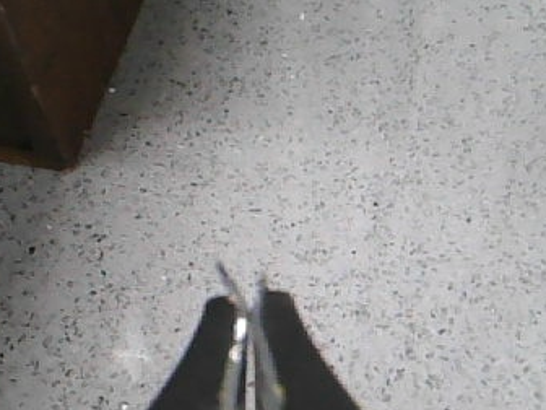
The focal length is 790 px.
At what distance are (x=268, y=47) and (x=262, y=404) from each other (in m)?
0.287

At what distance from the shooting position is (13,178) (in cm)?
32.8

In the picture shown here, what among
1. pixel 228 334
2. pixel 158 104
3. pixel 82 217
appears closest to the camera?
pixel 228 334

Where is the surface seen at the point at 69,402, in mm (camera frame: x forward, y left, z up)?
(279, 70, -67)

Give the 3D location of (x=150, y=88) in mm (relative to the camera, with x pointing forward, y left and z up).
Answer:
(350, 55, 52)

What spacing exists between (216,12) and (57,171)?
0.361 feet

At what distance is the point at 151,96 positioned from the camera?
34.7 cm

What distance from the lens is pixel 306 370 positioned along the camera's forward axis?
93 mm

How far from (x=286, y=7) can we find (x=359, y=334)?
166mm

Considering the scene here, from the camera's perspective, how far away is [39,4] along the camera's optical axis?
0.882 ft

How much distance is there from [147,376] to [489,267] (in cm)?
13.0

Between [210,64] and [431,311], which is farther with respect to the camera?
[210,64]

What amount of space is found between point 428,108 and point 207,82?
9.7cm

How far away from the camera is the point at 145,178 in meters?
0.325

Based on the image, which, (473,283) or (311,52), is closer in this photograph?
(473,283)

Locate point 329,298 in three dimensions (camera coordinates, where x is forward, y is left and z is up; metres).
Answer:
(0.295, -0.020, -0.034)

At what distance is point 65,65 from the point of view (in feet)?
0.983

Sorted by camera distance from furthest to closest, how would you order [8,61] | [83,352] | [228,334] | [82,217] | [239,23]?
[239,23], [82,217], [83,352], [8,61], [228,334]

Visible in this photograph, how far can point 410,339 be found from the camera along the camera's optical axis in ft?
0.940

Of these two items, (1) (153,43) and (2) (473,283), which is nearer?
(2) (473,283)

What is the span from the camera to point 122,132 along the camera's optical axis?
1.106ft

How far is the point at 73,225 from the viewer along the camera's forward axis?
1.034 feet

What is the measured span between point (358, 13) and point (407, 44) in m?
0.029
